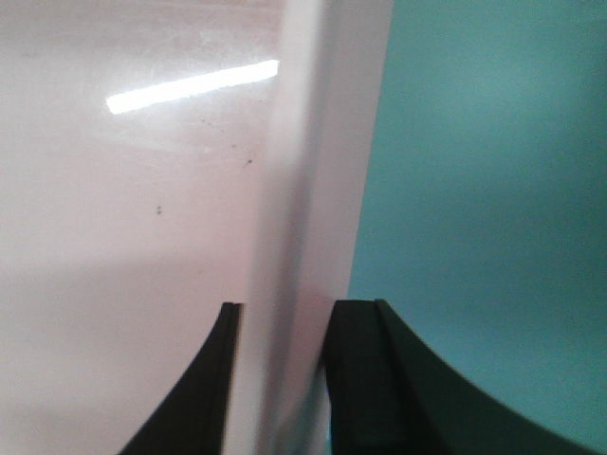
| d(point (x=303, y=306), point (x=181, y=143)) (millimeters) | 118 |
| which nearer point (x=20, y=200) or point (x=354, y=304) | point (x=354, y=304) |
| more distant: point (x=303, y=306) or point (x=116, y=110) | point (x=116, y=110) |
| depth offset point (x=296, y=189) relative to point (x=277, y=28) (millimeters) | -91 |
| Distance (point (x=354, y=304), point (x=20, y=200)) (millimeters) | 161 |
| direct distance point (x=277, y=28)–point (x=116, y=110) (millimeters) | 73 |
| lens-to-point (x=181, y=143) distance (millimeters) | 186 |
